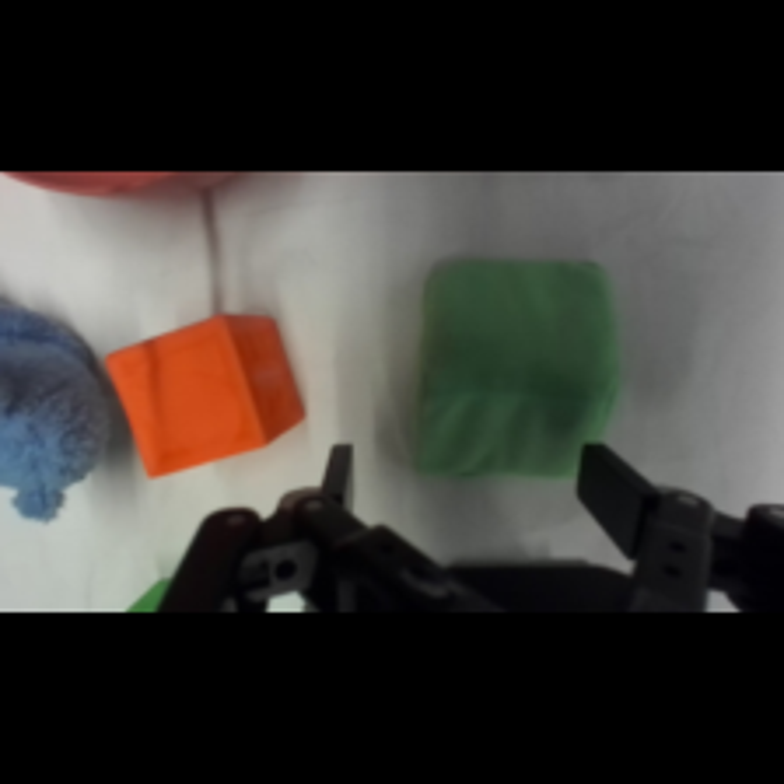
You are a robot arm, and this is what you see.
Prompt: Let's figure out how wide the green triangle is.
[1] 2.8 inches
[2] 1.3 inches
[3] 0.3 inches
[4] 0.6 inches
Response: 1

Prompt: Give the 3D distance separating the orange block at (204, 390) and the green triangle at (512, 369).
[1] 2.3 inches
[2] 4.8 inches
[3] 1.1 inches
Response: 2

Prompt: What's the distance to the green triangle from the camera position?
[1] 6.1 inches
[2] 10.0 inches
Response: 1

